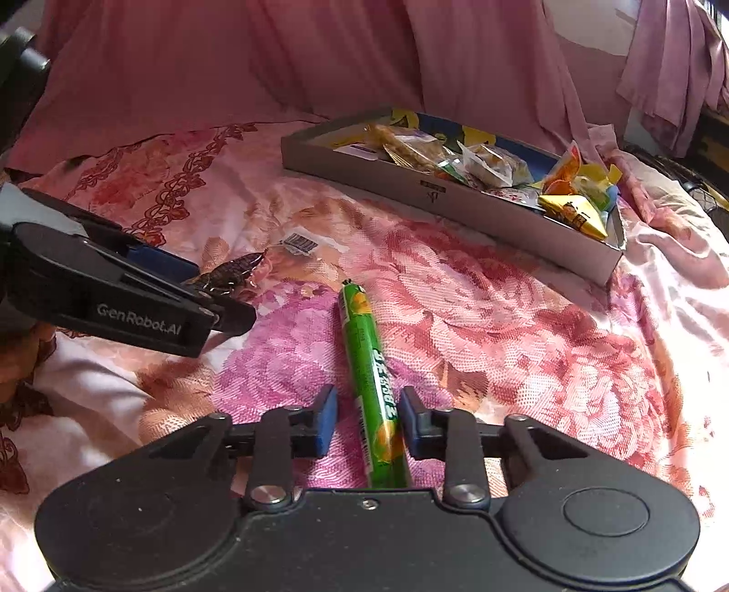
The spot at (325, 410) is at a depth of 0.11 meters.
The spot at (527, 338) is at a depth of 0.19 meters.
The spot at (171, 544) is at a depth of 0.04 meters.
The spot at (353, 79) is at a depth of 0.49 meters.
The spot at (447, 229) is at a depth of 0.27 meters.
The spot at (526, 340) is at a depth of 0.19 meters.
